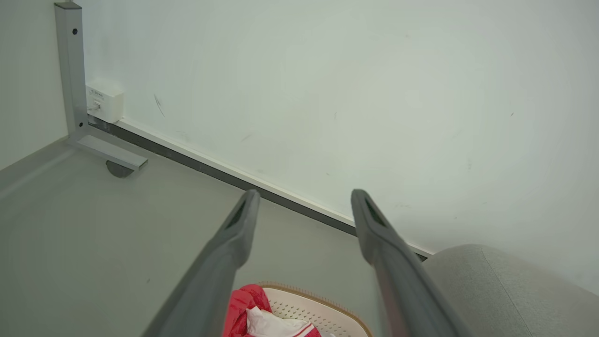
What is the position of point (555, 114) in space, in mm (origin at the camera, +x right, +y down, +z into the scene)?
(676, -166, 569)

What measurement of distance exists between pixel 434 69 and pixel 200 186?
739 millimetres

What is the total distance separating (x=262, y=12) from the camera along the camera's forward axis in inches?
20.22

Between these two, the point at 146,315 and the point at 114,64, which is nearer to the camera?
the point at 146,315

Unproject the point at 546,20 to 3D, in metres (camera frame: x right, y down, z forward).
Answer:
(0.542, -0.346, 0.462)

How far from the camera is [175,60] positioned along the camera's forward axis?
589mm

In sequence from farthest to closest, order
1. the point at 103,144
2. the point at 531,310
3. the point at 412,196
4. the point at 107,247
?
the point at 412,196 → the point at 103,144 → the point at 107,247 → the point at 531,310

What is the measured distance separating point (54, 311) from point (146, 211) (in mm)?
267

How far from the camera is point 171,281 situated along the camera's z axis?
0.499 metres

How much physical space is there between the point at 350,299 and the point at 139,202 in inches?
25.79

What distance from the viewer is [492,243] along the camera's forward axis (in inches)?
33.57

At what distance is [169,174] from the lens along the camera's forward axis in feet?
2.346

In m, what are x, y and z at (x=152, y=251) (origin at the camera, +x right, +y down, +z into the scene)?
(-0.351, 0.174, 0.529)

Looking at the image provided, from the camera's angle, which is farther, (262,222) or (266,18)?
(262,222)

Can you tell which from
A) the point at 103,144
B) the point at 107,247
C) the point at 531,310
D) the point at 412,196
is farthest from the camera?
the point at 412,196

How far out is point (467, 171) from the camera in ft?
2.267

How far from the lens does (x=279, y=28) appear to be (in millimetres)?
529

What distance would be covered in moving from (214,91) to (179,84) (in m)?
0.100

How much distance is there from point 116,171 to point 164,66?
1.034 ft

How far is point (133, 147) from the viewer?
2.302 feet

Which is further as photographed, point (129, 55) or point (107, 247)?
point (129, 55)

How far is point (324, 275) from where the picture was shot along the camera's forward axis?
69.4 centimetres

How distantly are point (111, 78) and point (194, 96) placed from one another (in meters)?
0.247
